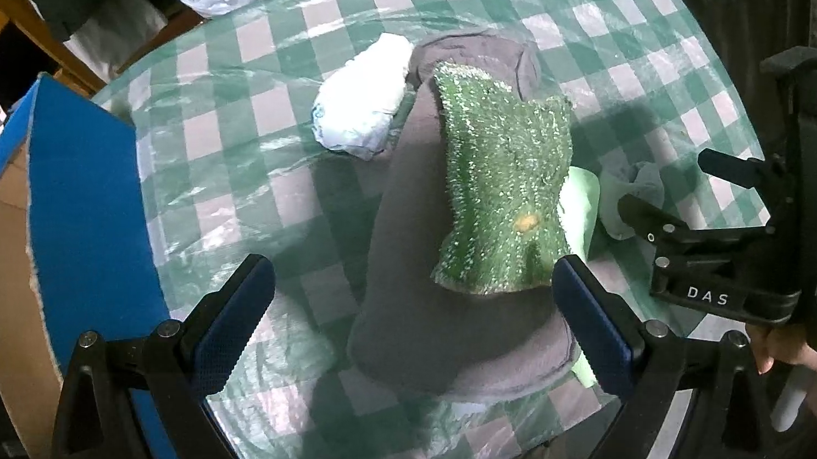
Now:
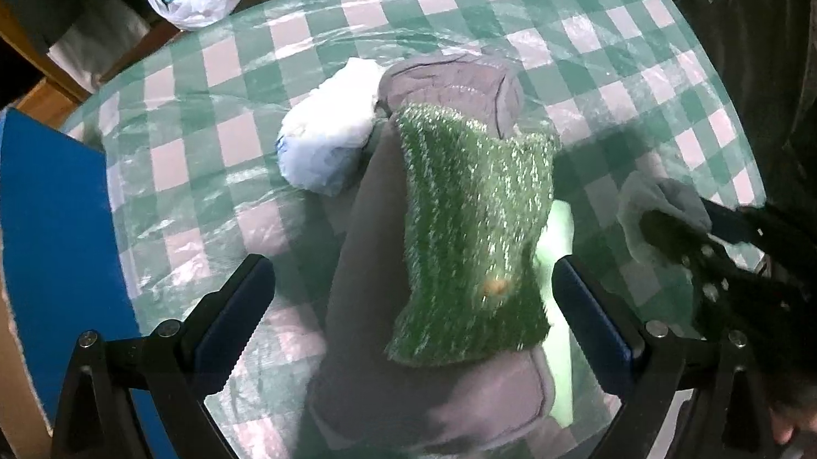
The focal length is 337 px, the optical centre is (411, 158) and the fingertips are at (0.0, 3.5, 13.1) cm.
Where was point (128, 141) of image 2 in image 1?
[160, 114]
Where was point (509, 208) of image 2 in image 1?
[536, 154]
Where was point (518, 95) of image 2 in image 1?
[535, 69]
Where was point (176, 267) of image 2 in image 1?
[207, 232]
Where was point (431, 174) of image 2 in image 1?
[467, 119]
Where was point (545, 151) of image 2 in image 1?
[564, 109]
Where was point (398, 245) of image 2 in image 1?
[439, 181]
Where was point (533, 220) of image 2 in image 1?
[556, 167]
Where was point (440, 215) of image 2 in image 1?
[477, 153]
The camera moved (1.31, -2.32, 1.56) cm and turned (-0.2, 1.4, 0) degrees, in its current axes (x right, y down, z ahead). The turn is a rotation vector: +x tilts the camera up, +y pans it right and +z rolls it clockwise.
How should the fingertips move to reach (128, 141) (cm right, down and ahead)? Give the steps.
Same point in image 1: (160, 114)
Lens distortion: too large to triangulate
Depth ~ 19.6 cm
Right of the camera ~ -22.3 cm
Down from the camera ~ -1.3 cm
From the fingertips = (right, down, depth) - fingertips = (-22.3, -1.3, 19.6) - (0.0, 3.5, 13.1) = (-22.3, -4.8, 6.5) cm
Between the fingers? no
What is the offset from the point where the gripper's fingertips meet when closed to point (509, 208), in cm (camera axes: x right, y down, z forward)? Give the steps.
Same point in image 1: (536, 154)
Lens distortion: small
Without the rotation = (536, 154) rotated by (0.2, -1.4, 0) degrees = (527, 153)
Parallax in y = 153 - 208 = -55 px
Pixels from centre = 153 - 158 = -5 px
Depth = (focal length * move down - pixels from centre * move ahead) / parallax = (337 * (-2.32) - (-5) * 1.56) / (-55) = (-781.84 - (-7.8)) / (-55) = -774.04 / (-55) = 14.1 cm
Right of the camera = (x - centre x) * depth / focal length = (509 - 411) * 14.1 / 337 = 4.1 cm
Down from the camera = (y - centre y) * depth / focal length = (208 - 158) * 14.1 / 337 = 2.1 cm
From the fingertips = (right, down, depth) - fingertips = (4.1, 2.1, 14.1) - (0.0, 3.5, 13.1) = (4.1, -1.4, 1.0) cm
Between the fingers? maybe
